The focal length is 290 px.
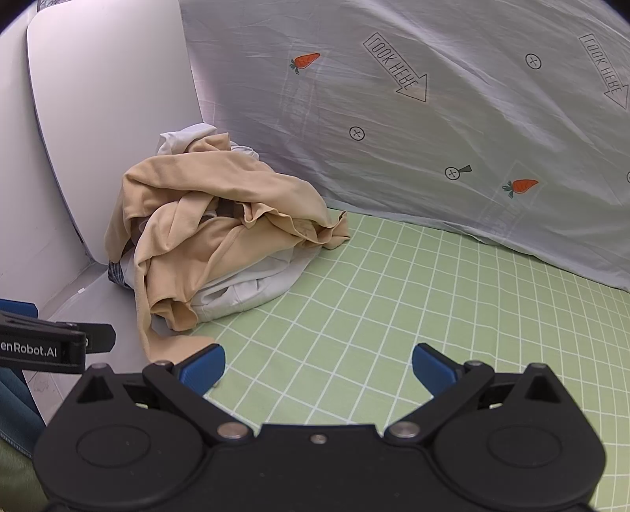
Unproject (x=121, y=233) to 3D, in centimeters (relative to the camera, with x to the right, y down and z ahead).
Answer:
(-29.1, -5.9, 35.4)

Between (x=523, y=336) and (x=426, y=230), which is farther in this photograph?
(x=426, y=230)

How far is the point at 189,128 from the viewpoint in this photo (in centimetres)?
39.6

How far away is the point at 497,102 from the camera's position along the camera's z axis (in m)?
0.361

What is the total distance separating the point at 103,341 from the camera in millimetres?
127

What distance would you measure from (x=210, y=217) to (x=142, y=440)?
0.356 metres

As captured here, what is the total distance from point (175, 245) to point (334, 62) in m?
0.418

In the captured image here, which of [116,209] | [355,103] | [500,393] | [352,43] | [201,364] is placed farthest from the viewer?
[355,103]

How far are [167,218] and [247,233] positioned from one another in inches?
4.22

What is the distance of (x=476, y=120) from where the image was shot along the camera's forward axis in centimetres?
39.6

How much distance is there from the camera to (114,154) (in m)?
0.423

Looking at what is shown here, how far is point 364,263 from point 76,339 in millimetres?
415

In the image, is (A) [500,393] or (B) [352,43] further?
(B) [352,43]

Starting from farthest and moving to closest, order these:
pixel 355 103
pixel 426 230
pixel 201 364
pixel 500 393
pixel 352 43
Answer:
pixel 426 230 > pixel 355 103 > pixel 352 43 > pixel 201 364 > pixel 500 393

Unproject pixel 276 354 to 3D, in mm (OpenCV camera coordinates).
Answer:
(-56, 98, 350)

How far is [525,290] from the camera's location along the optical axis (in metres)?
0.414

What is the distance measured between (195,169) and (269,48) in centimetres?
35.3

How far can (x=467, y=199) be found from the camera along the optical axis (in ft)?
1.649

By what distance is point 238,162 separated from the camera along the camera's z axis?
37.7 cm

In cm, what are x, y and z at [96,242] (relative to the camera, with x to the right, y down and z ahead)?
(-43.4, -6.1, 44.4)

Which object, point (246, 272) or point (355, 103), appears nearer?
point (246, 272)

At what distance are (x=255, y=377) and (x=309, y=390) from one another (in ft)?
0.217

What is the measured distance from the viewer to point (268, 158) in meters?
0.649
